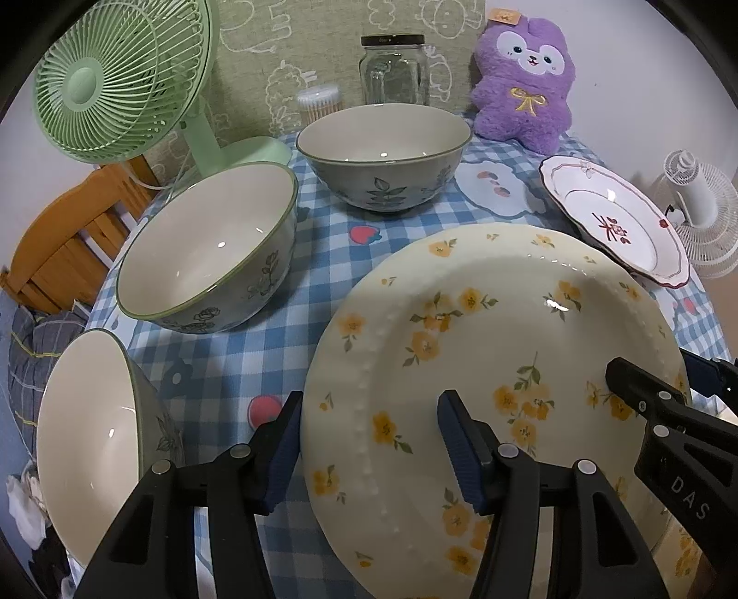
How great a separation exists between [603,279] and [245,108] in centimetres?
45.7

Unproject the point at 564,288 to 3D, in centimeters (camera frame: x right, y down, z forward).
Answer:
(10.8, -1.9, 13.2)

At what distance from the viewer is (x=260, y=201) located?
0.533ft

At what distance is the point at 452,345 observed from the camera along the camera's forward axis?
13.5 cm

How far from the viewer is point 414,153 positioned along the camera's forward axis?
0.678 ft

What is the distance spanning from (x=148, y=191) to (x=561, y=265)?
555 millimetres

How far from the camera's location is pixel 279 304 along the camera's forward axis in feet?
0.587

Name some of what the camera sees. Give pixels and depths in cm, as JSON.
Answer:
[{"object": "yellow-flowered plate", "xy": [497, 350], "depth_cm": 13.4}, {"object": "blue checked tablecloth", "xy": [314, 294], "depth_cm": 18.0}]

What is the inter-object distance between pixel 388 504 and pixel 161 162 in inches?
21.56

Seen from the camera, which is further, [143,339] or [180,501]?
[143,339]

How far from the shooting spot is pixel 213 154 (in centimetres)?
25.2

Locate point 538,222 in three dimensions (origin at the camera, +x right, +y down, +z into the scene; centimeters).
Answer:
(13.8, -8.4, 19.7)

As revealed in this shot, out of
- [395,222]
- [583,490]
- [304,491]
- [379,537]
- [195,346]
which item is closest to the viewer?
[583,490]

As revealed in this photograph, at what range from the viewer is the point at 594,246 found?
149 millimetres

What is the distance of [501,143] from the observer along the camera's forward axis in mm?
270

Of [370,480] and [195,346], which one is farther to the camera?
[195,346]

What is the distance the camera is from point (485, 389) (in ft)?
0.416

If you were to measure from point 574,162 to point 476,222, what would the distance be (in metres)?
0.158
